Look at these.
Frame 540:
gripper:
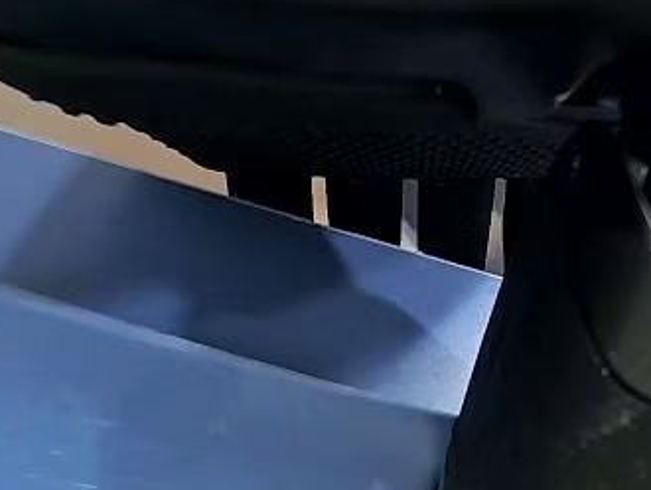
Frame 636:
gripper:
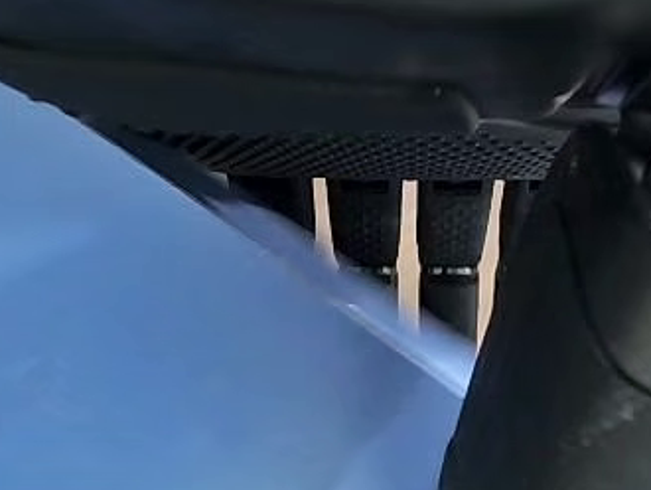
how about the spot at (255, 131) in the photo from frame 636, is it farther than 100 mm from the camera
Nope

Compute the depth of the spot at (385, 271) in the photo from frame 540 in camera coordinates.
102 mm

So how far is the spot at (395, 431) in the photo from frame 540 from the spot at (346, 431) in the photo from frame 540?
8 mm

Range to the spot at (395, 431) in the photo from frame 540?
95 mm

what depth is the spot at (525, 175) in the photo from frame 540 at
78 mm

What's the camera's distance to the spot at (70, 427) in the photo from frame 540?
101 mm

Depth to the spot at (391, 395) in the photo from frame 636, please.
101 mm

